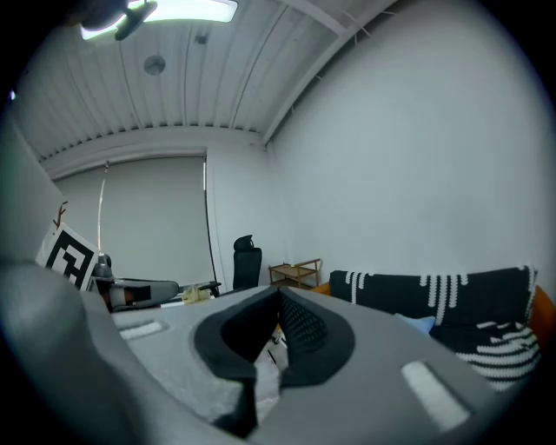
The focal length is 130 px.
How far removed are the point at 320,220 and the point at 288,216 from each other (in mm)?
556

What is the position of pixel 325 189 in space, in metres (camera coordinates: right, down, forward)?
(0.463, -0.332, 1.234)

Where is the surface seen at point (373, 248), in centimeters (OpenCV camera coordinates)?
(71.3, 18.9, 86.2)

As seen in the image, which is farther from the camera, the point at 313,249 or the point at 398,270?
the point at 313,249

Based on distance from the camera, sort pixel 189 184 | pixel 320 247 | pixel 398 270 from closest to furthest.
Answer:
pixel 398 270
pixel 320 247
pixel 189 184

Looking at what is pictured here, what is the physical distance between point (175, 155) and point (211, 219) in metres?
1.218

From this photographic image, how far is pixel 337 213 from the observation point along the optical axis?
3.732 feet

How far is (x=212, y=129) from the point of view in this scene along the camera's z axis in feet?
5.766

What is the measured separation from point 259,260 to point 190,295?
1.060 metres

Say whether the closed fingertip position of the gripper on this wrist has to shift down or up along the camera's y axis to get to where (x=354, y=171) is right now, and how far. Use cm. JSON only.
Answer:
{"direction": "up", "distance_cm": 46.8}

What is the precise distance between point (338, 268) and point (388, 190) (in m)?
0.791

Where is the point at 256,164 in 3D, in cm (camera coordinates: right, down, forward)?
(-34.4, -93.9, 201.6)

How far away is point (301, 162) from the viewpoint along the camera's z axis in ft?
4.944

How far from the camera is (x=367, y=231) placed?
89.7 cm

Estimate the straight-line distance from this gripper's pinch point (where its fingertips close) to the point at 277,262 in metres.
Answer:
1.851

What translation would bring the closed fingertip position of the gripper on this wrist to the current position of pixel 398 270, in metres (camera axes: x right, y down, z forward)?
(0.824, 0.272, 0.581)

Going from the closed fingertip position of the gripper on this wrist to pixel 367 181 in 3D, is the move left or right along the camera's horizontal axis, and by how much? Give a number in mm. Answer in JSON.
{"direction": "right", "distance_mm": 678}

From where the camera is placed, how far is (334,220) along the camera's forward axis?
1.181m

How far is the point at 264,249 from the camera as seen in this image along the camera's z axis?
183.4 cm

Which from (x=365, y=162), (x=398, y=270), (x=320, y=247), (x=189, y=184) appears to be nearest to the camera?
(x=398, y=270)

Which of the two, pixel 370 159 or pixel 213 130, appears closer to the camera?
pixel 370 159

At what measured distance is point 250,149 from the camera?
2016 mm

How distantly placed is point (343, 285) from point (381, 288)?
0.346 meters

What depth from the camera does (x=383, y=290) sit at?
70.1 centimetres

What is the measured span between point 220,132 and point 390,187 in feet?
7.767

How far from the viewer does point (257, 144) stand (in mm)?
2077

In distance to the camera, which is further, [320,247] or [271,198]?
[271,198]
